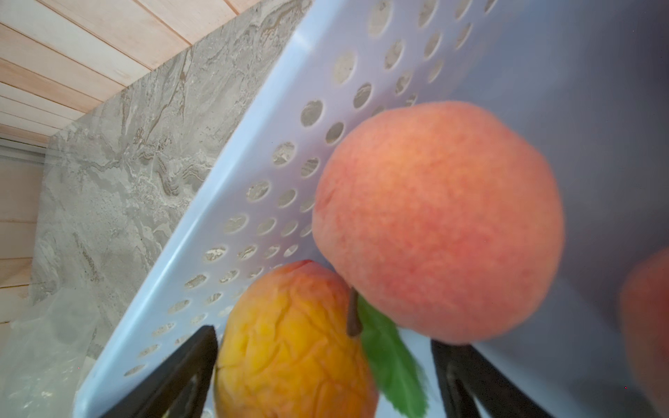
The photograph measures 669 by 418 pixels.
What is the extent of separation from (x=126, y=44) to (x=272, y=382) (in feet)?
1.07

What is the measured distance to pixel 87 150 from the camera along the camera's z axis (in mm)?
361

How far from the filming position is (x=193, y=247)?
0.07m

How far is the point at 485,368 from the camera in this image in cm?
6.6

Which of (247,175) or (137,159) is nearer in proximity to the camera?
(247,175)

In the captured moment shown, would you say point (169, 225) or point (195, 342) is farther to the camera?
point (169, 225)

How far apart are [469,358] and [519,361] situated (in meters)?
0.04

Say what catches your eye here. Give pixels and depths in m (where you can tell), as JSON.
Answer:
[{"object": "wrinkled orange-yellow peach", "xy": [290, 343], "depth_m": 0.068}, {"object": "pink peach", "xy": [438, 220]}, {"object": "blue basket", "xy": [253, 162], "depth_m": 0.064}]

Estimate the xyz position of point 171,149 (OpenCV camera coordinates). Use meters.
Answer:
(-0.153, -0.054, 0.239)

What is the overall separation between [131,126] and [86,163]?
144mm

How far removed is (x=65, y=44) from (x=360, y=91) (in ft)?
1.13

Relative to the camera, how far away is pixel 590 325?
82 mm

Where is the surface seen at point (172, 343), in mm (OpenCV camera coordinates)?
(-66, 58, 105)

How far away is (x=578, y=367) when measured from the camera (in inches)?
3.24

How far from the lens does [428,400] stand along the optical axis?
0.271 ft

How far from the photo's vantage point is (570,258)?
0.280ft

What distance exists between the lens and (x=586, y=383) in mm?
81

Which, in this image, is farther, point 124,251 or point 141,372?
point 124,251
